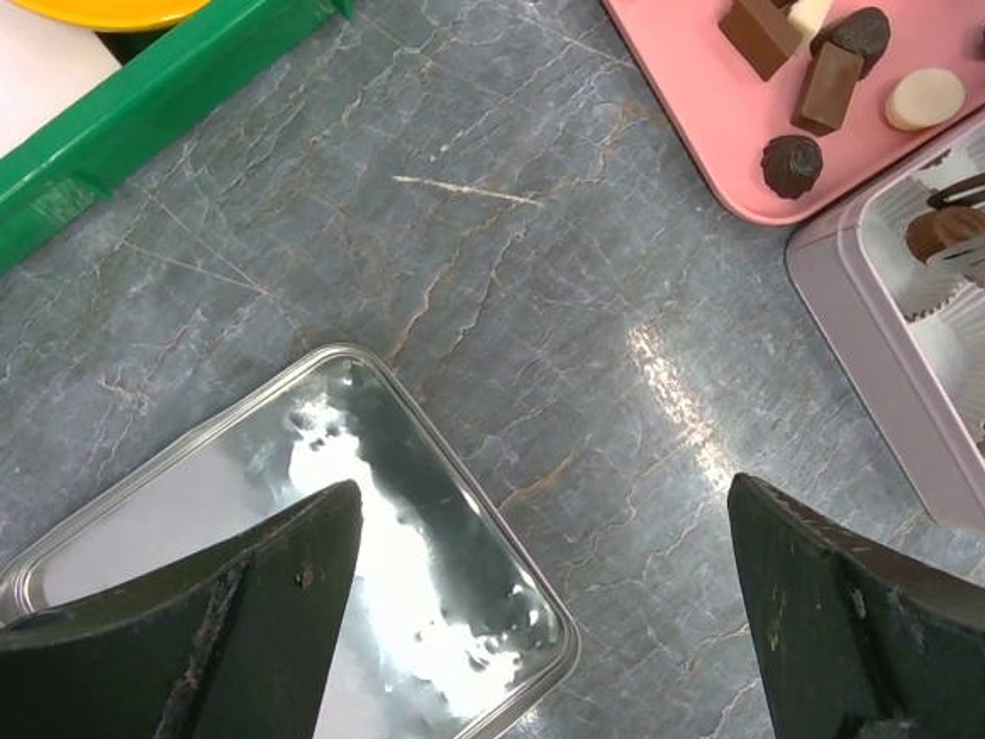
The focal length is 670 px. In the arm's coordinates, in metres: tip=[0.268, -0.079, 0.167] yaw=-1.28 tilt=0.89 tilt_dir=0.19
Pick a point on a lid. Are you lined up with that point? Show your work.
Lid: pixel (409, 561)
Where the gripper would land if it went straight down: (506, 451)
Gap right in the picture ~ -0.044 m
Gap up in the picture ~ -0.049 m
Picture right, in the arm's axes = (cos(yaw), sin(yaw)) = (cos(-1.28), sin(-1.28)) = (0.287, -0.958)
Picture up, in the arm's axes = (-sin(yaw), cos(yaw)) = (0.958, 0.287)
Move = gap right * picture right + gap up * picture up = -0.044 * (0.287, -0.958) + (-0.049) * (0.958, 0.287) = (-0.060, 0.028) m
Goal = tip + move = (0.268, -0.079) + (-0.060, 0.028) = (0.208, -0.051) m
Length of the move = sqrt((-0.060)**2 + 0.028**2) = 0.066 m
Lined up (within 0.02 m)? 0.066 >= 0.02, so no
